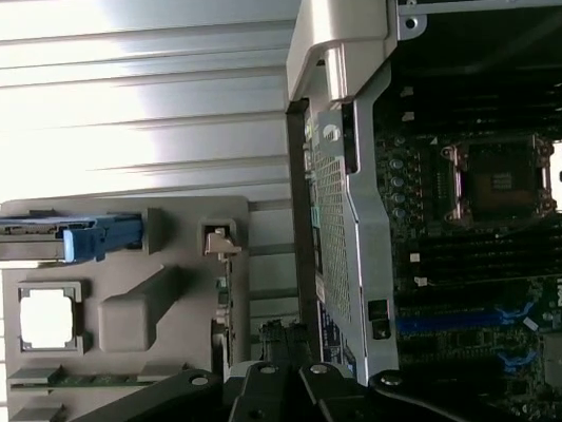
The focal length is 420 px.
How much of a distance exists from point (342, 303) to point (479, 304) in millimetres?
176

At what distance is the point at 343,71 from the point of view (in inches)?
8.22

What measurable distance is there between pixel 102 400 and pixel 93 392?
1.1 cm

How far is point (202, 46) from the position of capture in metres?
0.366

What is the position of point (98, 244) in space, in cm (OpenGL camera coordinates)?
(-10.3, -1.9, -22.8)

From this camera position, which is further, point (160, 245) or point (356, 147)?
point (160, 245)

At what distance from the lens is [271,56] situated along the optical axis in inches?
14.53

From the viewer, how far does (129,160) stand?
36.5 centimetres

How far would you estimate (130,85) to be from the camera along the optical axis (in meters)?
0.364

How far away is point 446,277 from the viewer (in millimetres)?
360

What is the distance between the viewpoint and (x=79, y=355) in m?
0.345

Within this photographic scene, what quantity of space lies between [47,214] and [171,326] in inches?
5.62

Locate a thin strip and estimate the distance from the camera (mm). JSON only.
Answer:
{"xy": [224, 304], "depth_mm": 296}

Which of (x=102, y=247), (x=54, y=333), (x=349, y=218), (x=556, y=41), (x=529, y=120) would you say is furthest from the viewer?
(x=529, y=120)

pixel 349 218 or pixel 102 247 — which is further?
pixel 102 247

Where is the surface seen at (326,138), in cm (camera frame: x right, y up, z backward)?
(2.4, 3.8, -22.0)

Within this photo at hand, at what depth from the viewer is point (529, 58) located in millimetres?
332

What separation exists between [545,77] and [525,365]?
0.816 feet
